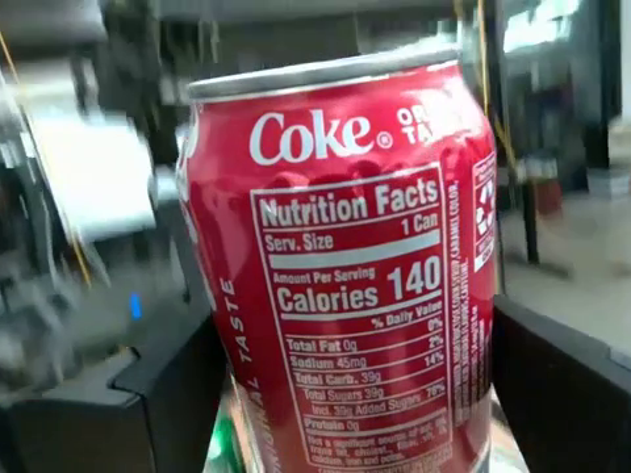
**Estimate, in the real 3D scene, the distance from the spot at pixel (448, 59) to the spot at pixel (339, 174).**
2.8 cm

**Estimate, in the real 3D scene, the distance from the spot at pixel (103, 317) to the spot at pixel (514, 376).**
125.1 cm

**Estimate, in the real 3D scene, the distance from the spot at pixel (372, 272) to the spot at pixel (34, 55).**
369.8 cm

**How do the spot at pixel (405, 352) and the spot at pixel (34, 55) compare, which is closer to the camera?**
the spot at pixel (405, 352)

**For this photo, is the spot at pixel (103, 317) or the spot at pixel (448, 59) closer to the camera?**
the spot at pixel (448, 59)

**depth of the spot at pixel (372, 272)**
6.6 cm

